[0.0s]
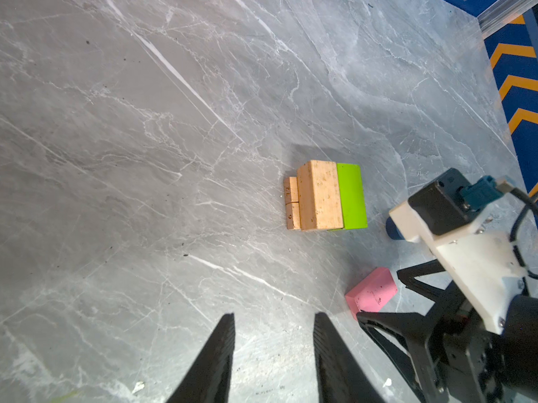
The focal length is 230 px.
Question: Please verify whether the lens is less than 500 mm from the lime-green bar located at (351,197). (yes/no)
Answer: yes

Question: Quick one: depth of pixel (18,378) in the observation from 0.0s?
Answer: The depth of pixel (18,378) in the observation from 0.0s is 148 mm.

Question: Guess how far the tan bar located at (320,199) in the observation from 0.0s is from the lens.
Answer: The depth of the tan bar located at (320,199) in the observation from 0.0s is 204 mm.

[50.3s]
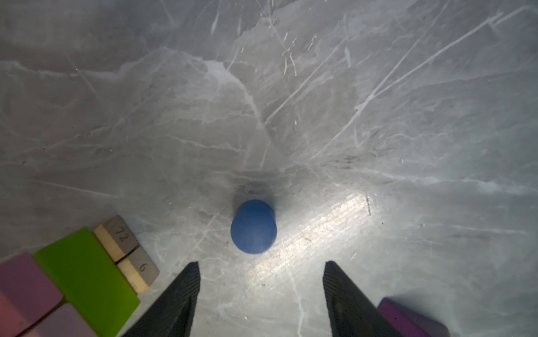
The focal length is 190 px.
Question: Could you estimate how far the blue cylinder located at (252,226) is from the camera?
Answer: From the lens, the blue cylinder located at (252,226) is about 121 mm away.

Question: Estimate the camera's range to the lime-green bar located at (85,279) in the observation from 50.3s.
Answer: The camera is separated from the lime-green bar located at (85,279) in the observation from 50.3s by 107 mm.

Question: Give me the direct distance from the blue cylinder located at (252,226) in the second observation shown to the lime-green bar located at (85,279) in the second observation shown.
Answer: distance from the blue cylinder located at (252,226) in the second observation shown to the lime-green bar located at (85,279) in the second observation shown is roughly 99 mm

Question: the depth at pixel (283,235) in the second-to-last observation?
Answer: From the look of it, pixel (283,235) in the second-to-last observation is 232 mm from the camera.

